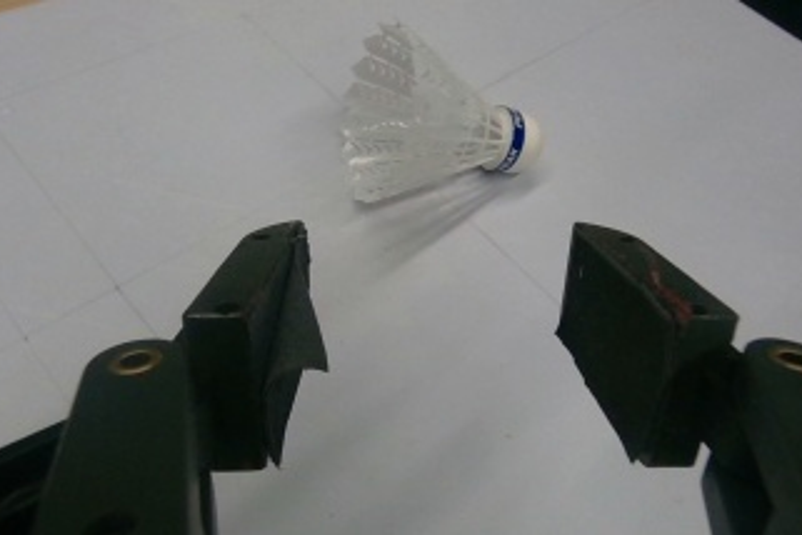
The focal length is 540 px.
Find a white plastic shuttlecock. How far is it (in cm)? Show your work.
Pixel: (438, 106)
Edge pixels: (421, 40), (448, 173)
Span in pixels = sqrt((448 - 421)**2 + (173 - 40)**2) = 136 px
Real span ~ 4.9 cm
Distance from the camera = focal length * real span / span in pixels = 540 * 4.9 / 136 = 19.5 cm
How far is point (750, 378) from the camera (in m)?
0.071
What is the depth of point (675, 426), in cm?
8.3
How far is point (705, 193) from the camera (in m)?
0.254
